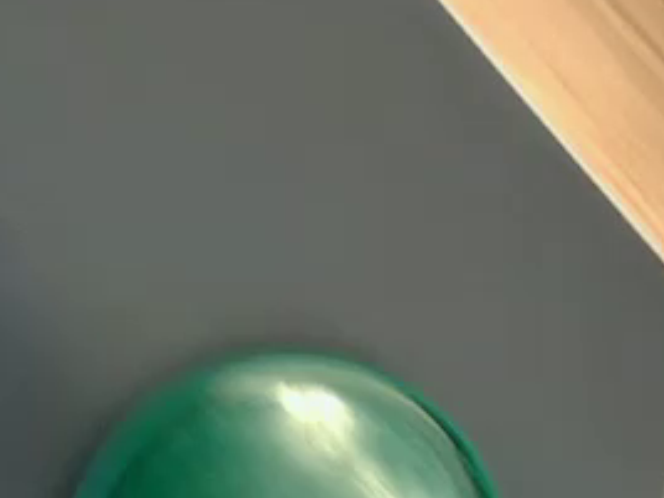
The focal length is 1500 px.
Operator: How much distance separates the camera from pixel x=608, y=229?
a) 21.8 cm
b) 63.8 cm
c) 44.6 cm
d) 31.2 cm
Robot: d
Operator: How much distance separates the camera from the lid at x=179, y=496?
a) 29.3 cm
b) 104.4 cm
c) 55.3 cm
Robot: a
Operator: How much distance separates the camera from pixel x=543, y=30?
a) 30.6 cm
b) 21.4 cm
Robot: a
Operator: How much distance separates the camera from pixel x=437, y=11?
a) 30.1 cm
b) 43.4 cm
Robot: a
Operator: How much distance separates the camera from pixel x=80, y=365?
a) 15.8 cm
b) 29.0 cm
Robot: b
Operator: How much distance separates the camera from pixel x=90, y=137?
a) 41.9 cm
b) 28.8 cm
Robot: b
